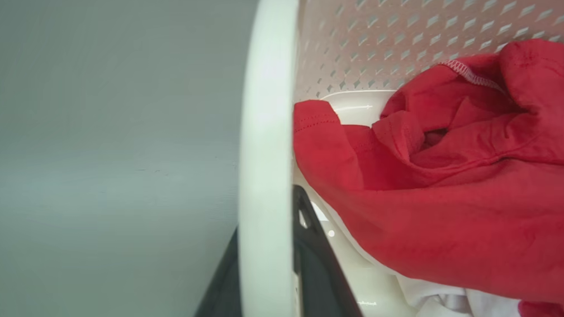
The range from the camera to the laundry basket at (393, 27) is 18.6cm.
From the look of it, pixel (450, 85) is 21.5cm from the camera.
Of pixel (331, 58) and pixel (134, 38), the shallower in depth is pixel (331, 58).
Of pixel (549, 59) and pixel (200, 206), nearest the camera position is pixel (549, 59).
The depth of pixel (205, 35) is 39.5cm.
The camera depth at pixel (93, 139) is 34.7cm.
From pixel (549, 59) to the laundry basket at (393, 27) it is 10.4cm.
